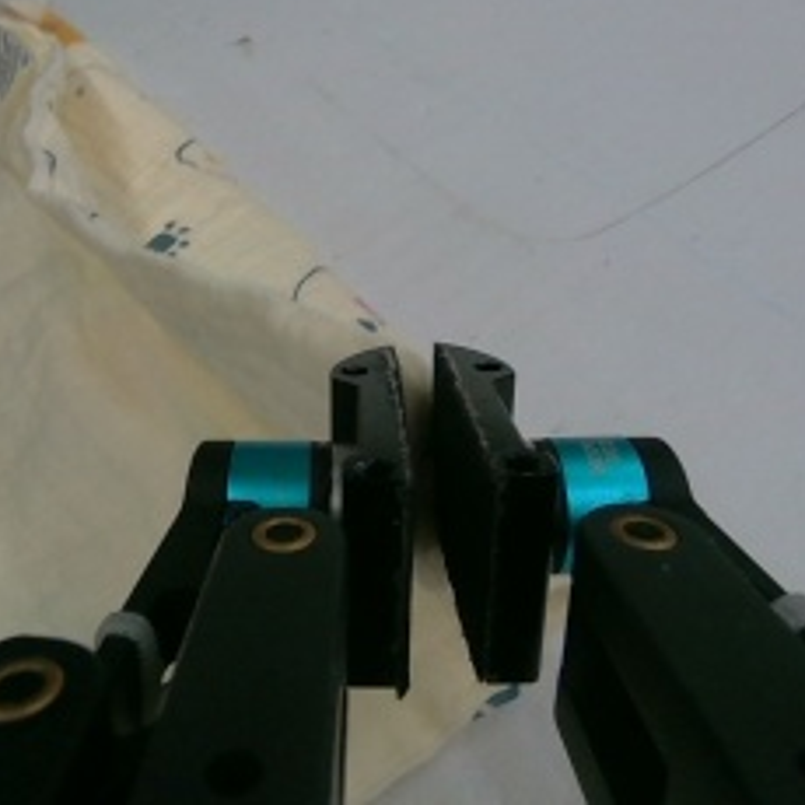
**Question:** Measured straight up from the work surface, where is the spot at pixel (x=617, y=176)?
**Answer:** 0.000 m

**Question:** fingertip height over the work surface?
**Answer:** 0.067 m

